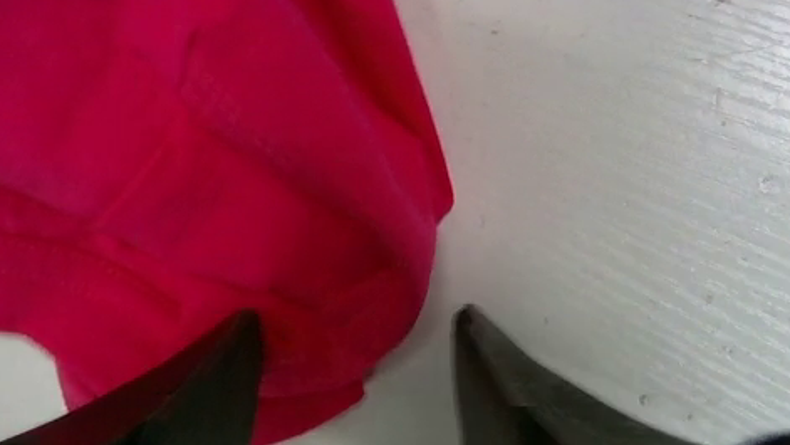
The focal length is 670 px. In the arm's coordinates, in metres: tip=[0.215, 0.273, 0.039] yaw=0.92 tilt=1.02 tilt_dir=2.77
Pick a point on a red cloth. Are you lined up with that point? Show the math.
Red cloth: pixel (138, 22)
Going straight down, the gripper lands at: (355, 324)
Offset right in the picture ≈ -0.032 m
Offset up in the picture ≈ 0.062 m
Picture right, in the arm's axes = (cos(yaw), sin(yaw)) = (cos(0.92), sin(0.92)) = (0.606, 0.796)
Picture up, in the arm's axes = (-sin(yaw), cos(yaw)) = (-0.796, 0.606)
Move = offset right × picture right + offset up × picture up = -0.032 × (0.606, 0.796) + 0.062 × (-0.796, 0.606) = (-0.069, 0.012) m
Target = tip + move = (0.215, 0.273) + (-0.069, 0.012) = (0.146, 0.285) m
Length of the move = √((-0.069)² + 0.012²) = 0.070 m
Lined up (within 0.02 m)? 0.070 ≥ 0.02, so no
